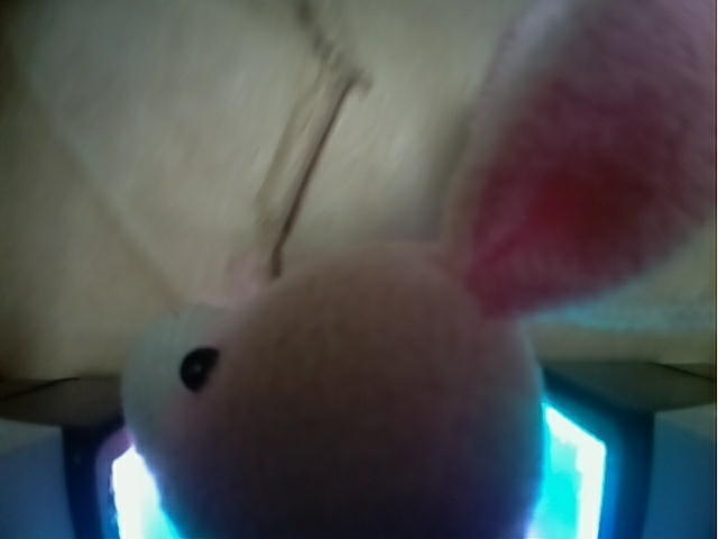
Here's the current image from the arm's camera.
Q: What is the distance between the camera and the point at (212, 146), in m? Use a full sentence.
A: The distance between the lens and the point at (212, 146) is 0.068 meters.
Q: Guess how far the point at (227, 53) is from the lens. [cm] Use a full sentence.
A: The point at (227, 53) is at a depth of 6.4 centimeters.
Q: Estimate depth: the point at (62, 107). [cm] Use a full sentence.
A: From where the picture was taken, the point at (62, 107) is about 6.4 centimeters away.
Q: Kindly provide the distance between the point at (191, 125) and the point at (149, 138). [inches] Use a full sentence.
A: Taking depth into account, the point at (191, 125) and the point at (149, 138) are 0.3 inches apart.
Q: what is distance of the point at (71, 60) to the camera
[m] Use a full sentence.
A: In this image, the depth of the point at (71, 60) is roughly 0.062 meters.
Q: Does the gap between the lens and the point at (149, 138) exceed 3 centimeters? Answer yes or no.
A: yes
